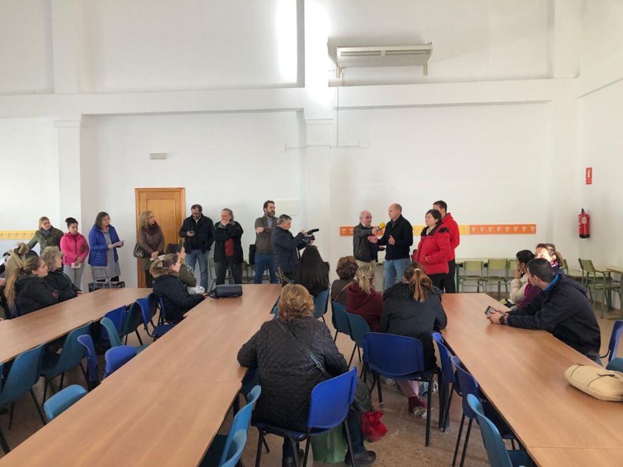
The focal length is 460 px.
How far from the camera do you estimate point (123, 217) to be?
8.34 meters

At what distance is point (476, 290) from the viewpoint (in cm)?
797

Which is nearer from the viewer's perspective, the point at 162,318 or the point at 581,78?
the point at 162,318

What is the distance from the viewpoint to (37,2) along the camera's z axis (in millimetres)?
8094

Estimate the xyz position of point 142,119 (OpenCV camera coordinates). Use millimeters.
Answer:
(-3029, -2048, 8211)

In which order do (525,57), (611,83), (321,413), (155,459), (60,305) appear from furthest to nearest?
(525,57) > (611,83) > (60,305) > (321,413) > (155,459)

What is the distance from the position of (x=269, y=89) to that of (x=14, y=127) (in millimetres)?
4704

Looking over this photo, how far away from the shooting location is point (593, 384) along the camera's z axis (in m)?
2.08

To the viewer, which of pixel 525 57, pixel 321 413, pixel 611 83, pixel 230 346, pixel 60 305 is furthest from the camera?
pixel 525 57

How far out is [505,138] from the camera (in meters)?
7.71

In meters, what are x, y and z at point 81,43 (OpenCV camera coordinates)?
(-4.04, -3.34, 8.06)

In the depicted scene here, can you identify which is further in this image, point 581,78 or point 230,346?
point 581,78

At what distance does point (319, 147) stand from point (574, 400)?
20.2ft

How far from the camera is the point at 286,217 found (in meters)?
5.83

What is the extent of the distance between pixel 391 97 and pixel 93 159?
5356 millimetres

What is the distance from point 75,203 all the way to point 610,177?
8488 millimetres

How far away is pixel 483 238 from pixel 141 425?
7016 mm

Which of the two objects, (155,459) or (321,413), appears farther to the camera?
(321,413)

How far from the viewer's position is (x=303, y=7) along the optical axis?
780 centimetres

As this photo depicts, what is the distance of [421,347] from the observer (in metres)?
2.96

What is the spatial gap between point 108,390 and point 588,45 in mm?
8040

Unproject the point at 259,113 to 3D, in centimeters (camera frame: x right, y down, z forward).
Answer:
(-91, -211, 807)

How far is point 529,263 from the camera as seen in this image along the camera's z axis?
309cm
